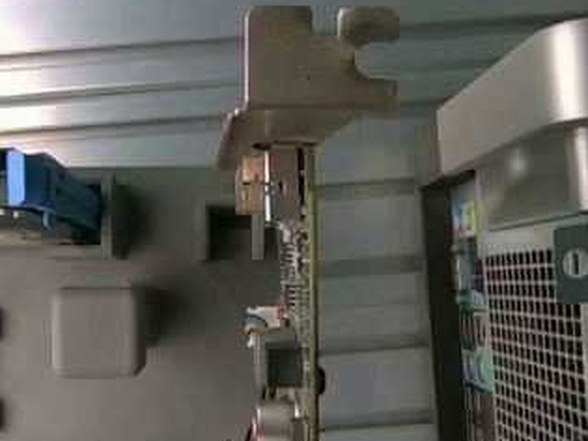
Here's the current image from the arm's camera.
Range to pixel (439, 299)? It's 0.368 meters away.
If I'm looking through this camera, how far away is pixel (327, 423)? Approximately 0.376 meters.
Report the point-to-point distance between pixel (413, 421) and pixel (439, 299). Straight line: 0.066 meters.
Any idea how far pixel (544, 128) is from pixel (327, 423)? That's roughly 0.203 meters.
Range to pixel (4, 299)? It's about 0.362 meters away.
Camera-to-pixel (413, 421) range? About 0.379 meters from the camera.
